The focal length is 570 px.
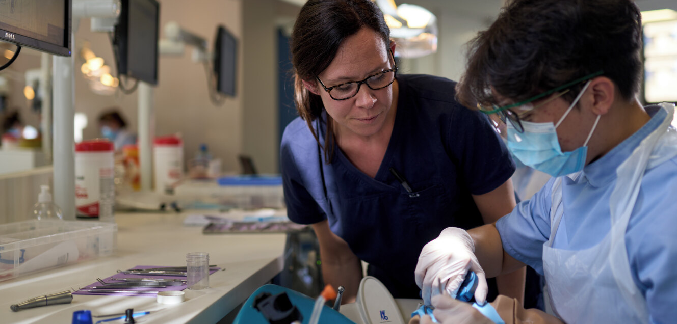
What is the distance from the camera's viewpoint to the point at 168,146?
315 centimetres

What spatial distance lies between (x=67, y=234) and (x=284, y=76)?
2.35 ft

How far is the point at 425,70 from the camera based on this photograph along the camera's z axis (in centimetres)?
668

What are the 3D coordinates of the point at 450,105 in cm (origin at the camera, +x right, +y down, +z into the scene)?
(29, -14, 145)

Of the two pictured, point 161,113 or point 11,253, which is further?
point 161,113

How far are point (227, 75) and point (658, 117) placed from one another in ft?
11.0

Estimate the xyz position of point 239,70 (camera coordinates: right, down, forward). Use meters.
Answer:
(-1.05, -0.98, 6.06)

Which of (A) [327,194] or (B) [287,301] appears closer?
(B) [287,301]

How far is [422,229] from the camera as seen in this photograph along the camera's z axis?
150cm

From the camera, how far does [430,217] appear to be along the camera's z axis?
4.88 ft

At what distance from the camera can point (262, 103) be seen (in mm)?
6293

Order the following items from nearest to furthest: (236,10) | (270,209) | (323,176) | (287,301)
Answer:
(287,301)
(323,176)
(270,209)
(236,10)

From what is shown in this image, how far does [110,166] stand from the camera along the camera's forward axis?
79.1 inches

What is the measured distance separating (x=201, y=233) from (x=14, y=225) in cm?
62

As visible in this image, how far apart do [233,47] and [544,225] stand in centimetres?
340

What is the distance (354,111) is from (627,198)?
62cm

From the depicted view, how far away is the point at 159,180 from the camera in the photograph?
3.15 meters

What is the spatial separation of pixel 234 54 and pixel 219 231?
2.52 m

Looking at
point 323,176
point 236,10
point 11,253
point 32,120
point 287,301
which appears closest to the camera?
point 287,301

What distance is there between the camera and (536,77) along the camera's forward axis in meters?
0.94

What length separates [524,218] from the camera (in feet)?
4.17

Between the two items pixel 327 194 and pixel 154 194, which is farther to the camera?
pixel 154 194

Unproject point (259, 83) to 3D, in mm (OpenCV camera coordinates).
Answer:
(-870, -858, 6220)
